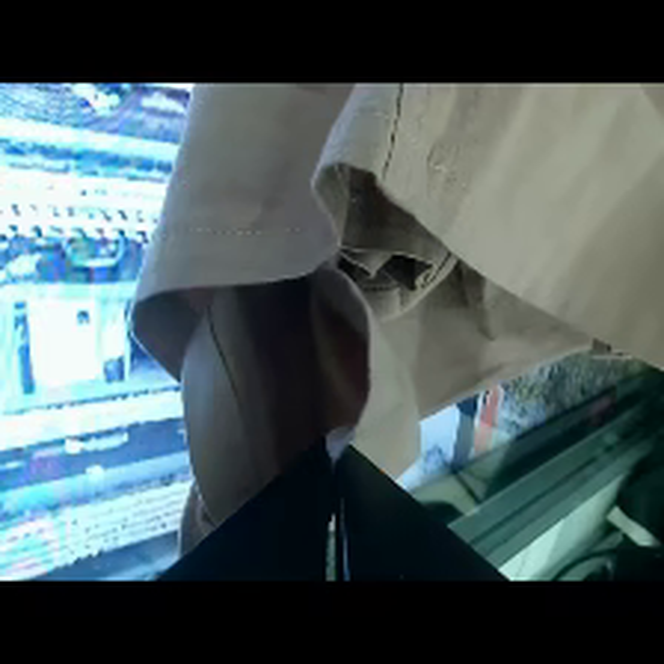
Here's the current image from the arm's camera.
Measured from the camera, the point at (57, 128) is 17.2 centimetres away.
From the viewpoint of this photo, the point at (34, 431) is 19.1 centimetres away.
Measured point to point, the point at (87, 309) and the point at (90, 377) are 2.0 centimetres apart.
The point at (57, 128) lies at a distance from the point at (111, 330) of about 5.6 centimetres.
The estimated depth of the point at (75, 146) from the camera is 17.6 centimetres.
